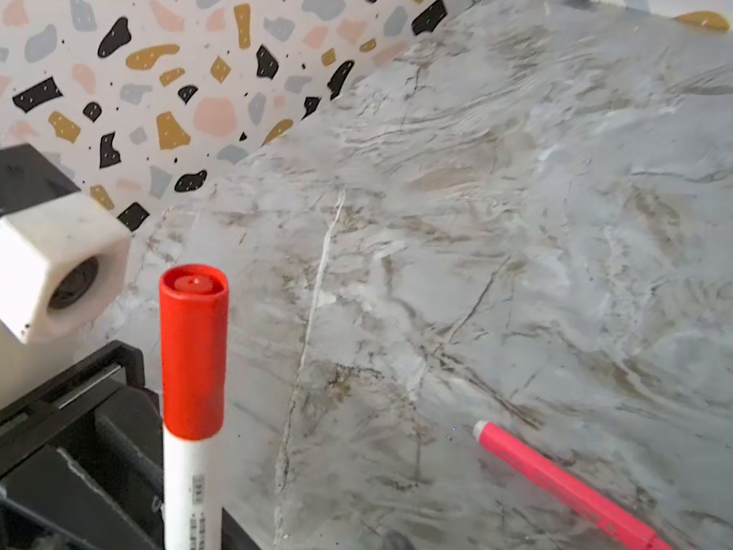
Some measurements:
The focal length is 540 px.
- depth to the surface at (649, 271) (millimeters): 449
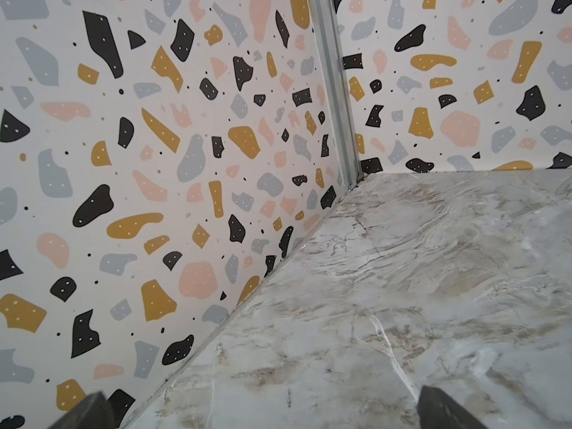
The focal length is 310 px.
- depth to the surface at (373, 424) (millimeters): 229
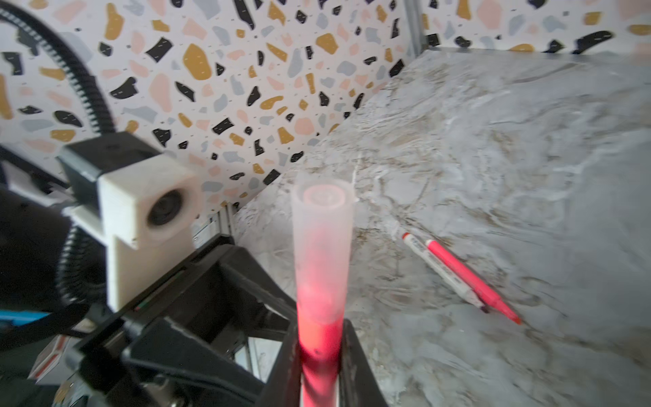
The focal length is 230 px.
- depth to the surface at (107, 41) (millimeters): 450
